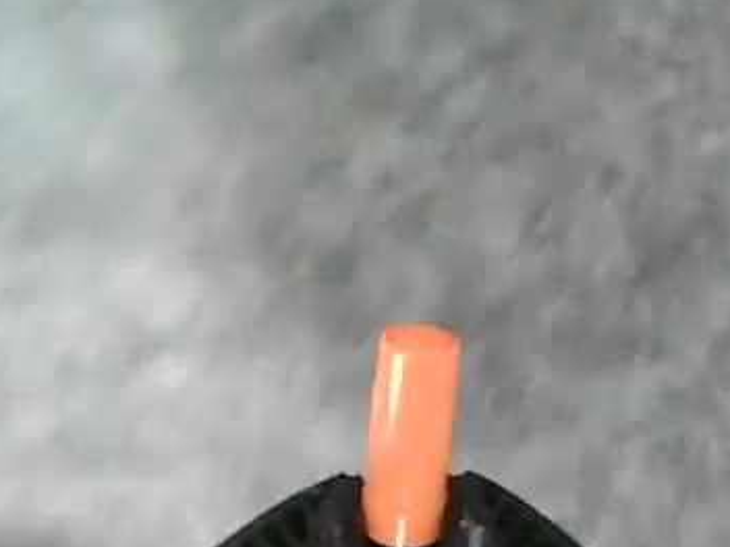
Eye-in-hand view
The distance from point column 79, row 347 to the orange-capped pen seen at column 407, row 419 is 52 mm.
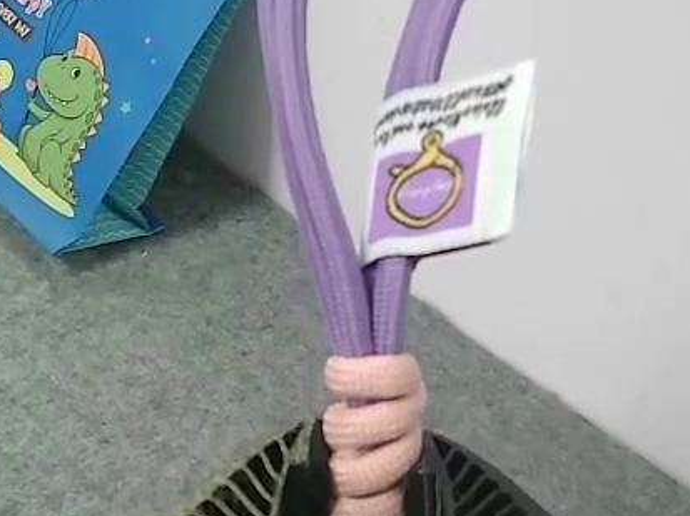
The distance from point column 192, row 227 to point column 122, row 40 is 135 mm.
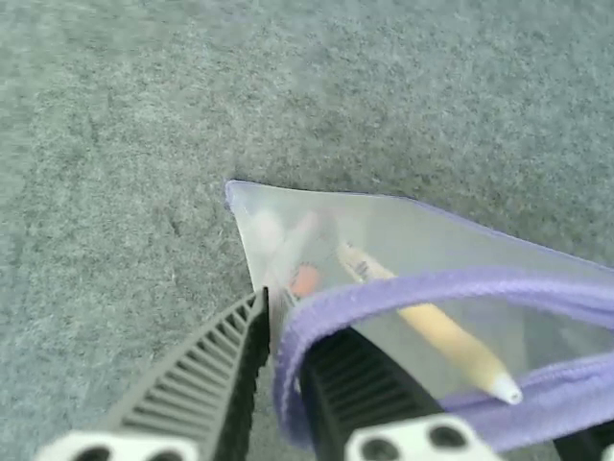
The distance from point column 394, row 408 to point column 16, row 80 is 293 mm.
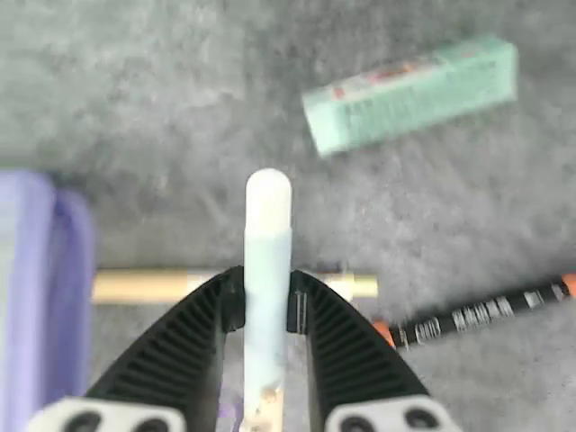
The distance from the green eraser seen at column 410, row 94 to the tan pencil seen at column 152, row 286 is 122 mm.
